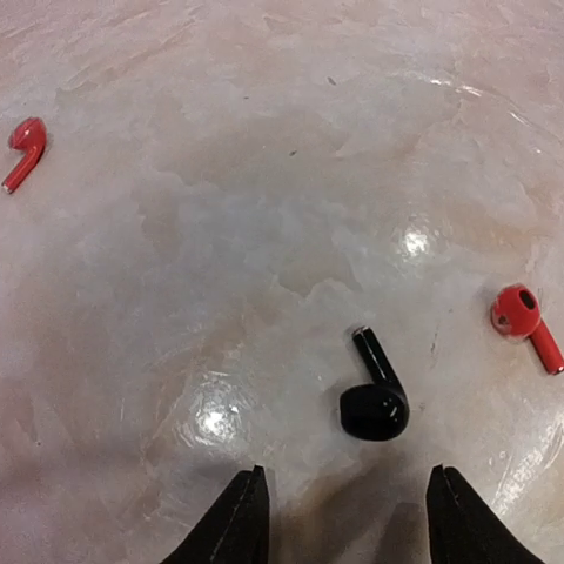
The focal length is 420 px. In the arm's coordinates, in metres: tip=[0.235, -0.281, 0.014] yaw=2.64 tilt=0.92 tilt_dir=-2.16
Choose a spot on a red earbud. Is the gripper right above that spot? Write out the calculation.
Red earbud: at (28, 138)
Going straight down, the gripper lands at: (344, 487)
Error right in the image ≈ -0.125 m
Error up in the image ≈ 0.114 m
Image right, in the arm's axes = (cos(yaw), sin(yaw)) = (cos(2.64), sin(2.64)) = (-0.877, 0.481)
Image up, in the arm's axes = (-sin(yaw), cos(yaw)) = (-0.481, -0.877)
Move = error right × image right + error up × image up = -0.125 × (-0.877, 0.481) + 0.114 × (-0.481, -0.877) = (0.055, -0.160) m
Goal = tip + move = (0.235, -0.281) + (0.055, -0.160) = (0.290, -0.441) m
Length of the move = √(0.055² + (-0.160)²) = 0.169 m
Lined up (within 0.02 m)? 0.169 ≥ 0.02, so no
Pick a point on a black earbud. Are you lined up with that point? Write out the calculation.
Black earbud: at (373, 408)
Going straight down, the gripper lands at: (344, 487)
Error right in the image ≈ 0.007 m
Error up in the image ≈ 0.021 m
Image right, in the arm's axes = (cos(yaw), sin(yaw)) = (cos(2.64), sin(2.64)) = (-0.877, 0.481)
Image up, in the arm's axes = (-sin(yaw), cos(yaw)) = (-0.481, -0.877)
Move = error right × image right + error up × image up = 0.007 × (-0.877, 0.481) + 0.021 × (-0.481, -0.877) = (-0.016, -0.015) m
Goal = tip + move = (0.235, -0.281) + (-0.016, -0.015) = (0.219, -0.296) m
Length of the move = √((-0.016)² + (-0.015)²) = 0.022 m
Lined up (within 0.02 m)? 0.022 ≥ 0.02, so no
